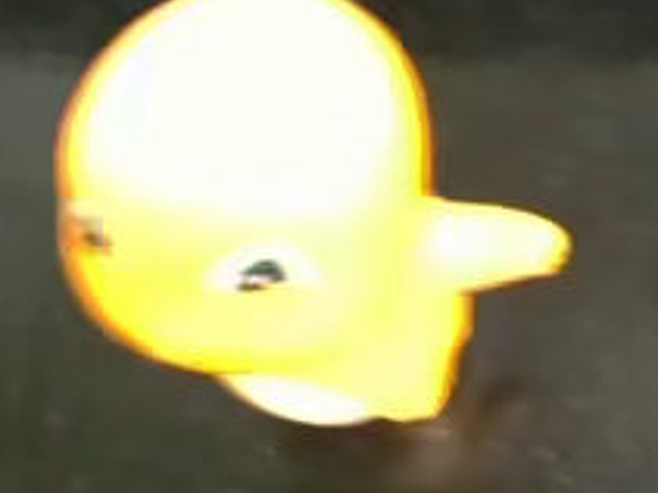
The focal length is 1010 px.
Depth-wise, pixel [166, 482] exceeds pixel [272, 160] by 11.9 cm.
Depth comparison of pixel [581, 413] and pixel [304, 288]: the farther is pixel [581, 413].
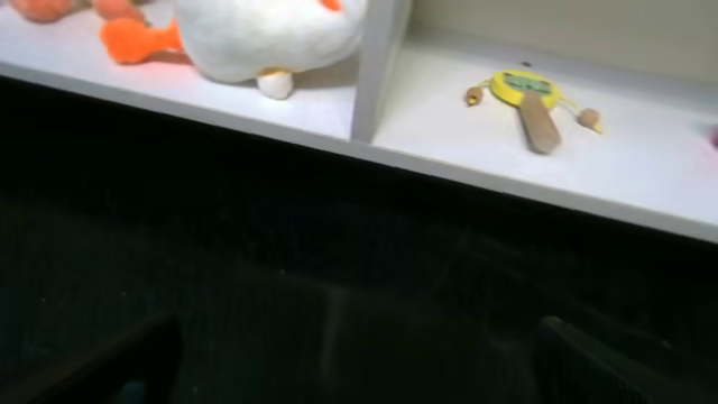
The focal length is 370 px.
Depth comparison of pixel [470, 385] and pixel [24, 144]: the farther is pixel [24, 144].
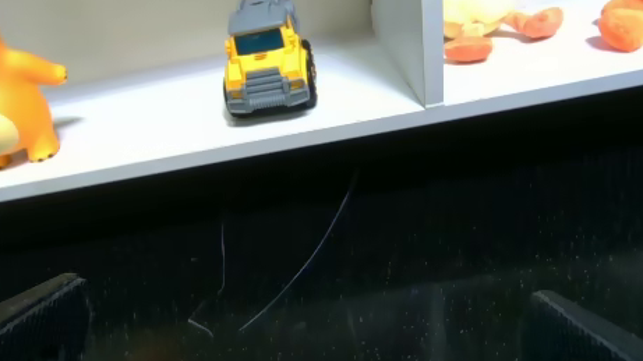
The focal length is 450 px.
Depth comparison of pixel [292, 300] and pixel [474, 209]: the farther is pixel [474, 209].
